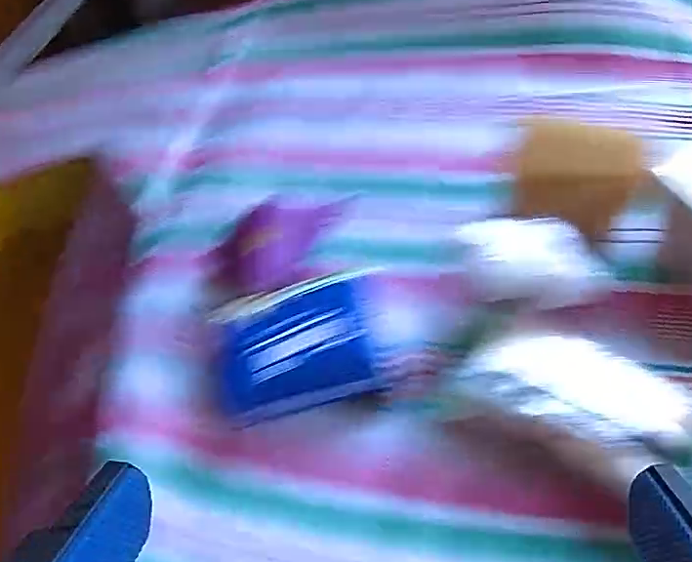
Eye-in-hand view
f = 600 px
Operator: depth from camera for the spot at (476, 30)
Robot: 382 millimeters
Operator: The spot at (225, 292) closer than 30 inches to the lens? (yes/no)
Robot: yes
